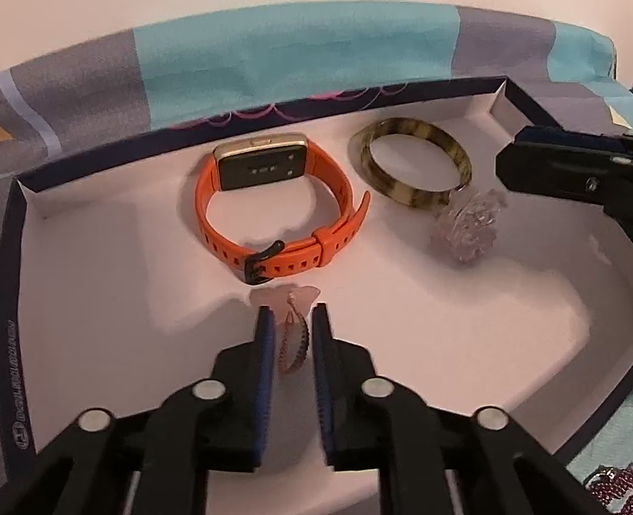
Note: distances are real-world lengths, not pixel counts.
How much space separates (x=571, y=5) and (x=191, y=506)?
0.543m

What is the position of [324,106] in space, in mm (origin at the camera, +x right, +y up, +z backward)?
(5, 75, -177)

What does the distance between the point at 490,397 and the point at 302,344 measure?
0.260 ft

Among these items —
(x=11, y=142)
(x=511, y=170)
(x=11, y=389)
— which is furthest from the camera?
(x=11, y=142)

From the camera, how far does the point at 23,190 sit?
0.132 metres

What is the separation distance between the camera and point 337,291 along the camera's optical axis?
0.150 m

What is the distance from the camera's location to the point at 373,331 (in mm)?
143

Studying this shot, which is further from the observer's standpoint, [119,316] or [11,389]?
[119,316]

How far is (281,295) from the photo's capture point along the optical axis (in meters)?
0.138

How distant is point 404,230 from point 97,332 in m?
0.139

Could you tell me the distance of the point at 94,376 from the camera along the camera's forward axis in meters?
0.118

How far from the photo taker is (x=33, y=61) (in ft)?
0.516

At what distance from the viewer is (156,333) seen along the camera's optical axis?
0.131 metres

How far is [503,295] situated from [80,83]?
0.847 feet

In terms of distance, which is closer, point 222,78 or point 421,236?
point 421,236

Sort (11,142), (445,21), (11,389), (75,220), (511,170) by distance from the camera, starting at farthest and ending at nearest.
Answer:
(445,21), (11,142), (75,220), (511,170), (11,389)

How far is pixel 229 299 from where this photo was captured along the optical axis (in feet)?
0.467

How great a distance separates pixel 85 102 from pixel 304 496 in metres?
0.237

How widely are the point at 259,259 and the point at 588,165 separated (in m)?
0.125

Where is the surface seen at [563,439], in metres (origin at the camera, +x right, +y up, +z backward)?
(0.106, -0.080, -0.121)

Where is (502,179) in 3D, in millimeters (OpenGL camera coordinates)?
(74, 29, -134)

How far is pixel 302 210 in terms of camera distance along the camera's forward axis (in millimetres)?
169

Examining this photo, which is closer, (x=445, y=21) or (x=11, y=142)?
(x=11, y=142)
